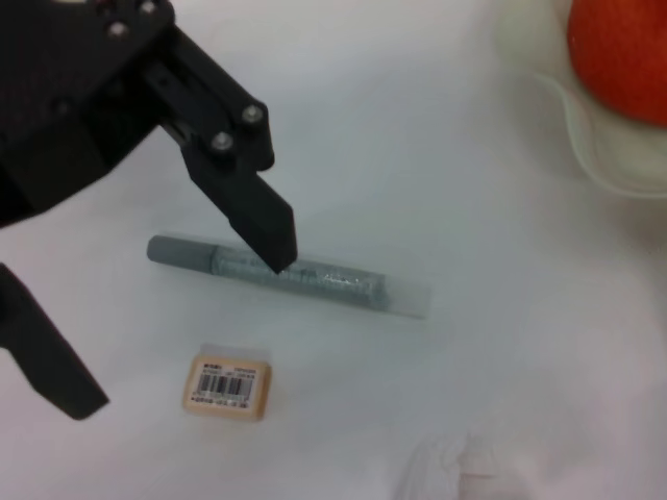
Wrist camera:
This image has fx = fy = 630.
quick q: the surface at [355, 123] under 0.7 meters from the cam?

Yes

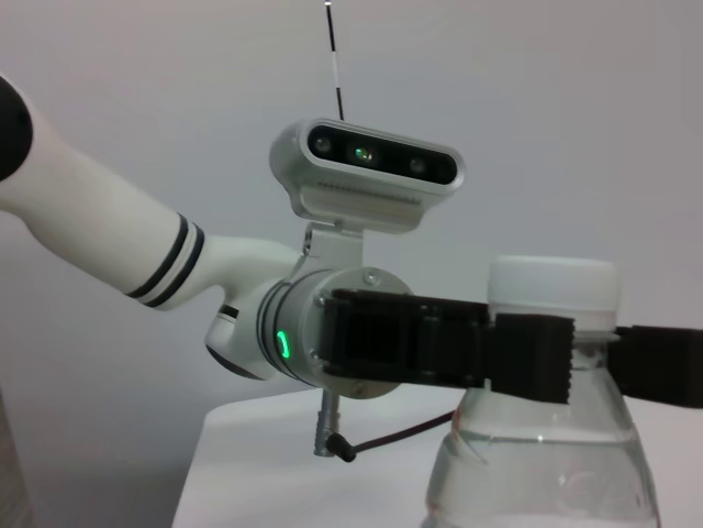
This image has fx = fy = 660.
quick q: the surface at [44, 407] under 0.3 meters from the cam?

No

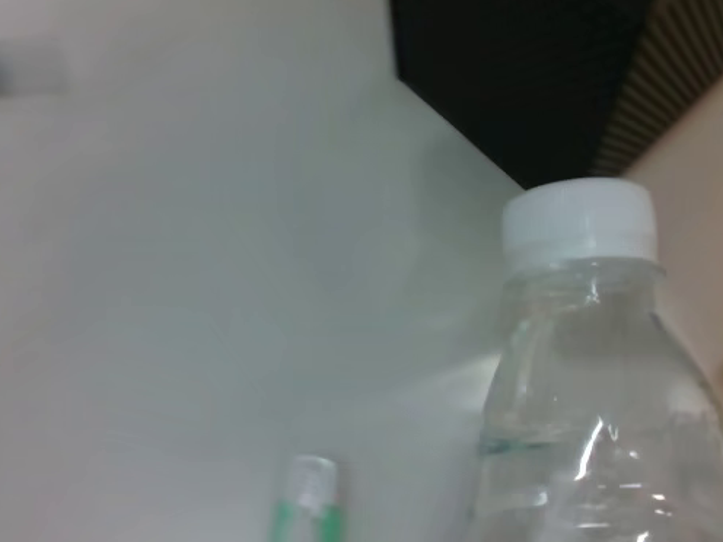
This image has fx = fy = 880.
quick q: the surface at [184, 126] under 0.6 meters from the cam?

Yes

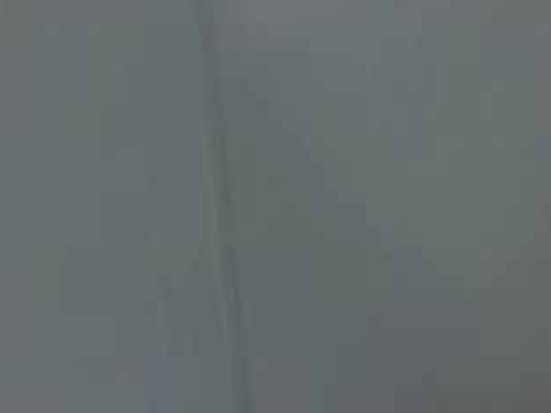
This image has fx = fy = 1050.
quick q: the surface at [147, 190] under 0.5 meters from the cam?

No

